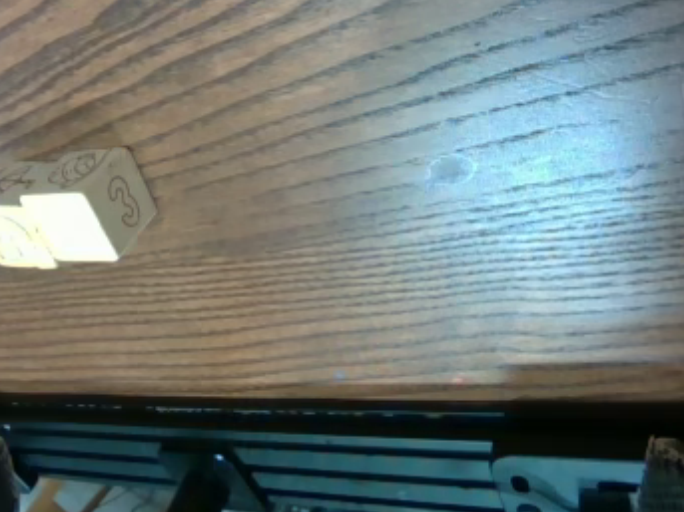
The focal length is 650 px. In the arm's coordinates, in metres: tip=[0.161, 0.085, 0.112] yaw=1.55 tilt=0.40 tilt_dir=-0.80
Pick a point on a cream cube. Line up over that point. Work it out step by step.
Cream cube: pixel (92, 210)
Where the gripper would land: (447, 92)
Gap right in the image ~ -0.109 m
Gap up in the image ~ -0.047 m
Image right, in the arm's axes = (cos(yaw), sin(yaw)) = (cos(1.55), sin(1.55)) = (0.021, 1.000)
Image up, in the arm's axes = (-sin(yaw), cos(yaw)) = (-1.000, 0.021)
Move = gap right * image right + gap up * image up = -0.109 * (0.021, 1.000) + (-0.047) * (-1.000, 0.021) = (0.045, -0.110) m
New position = tip + move = (0.161, 0.085) + (0.045, -0.110) = (0.206, -0.025) m
Length of the move = sqrt(0.045**2 + (-0.110)**2) = 0.119 m
Lined up before the move (within 0.02 m)? 0.119 >= 0.02, so no
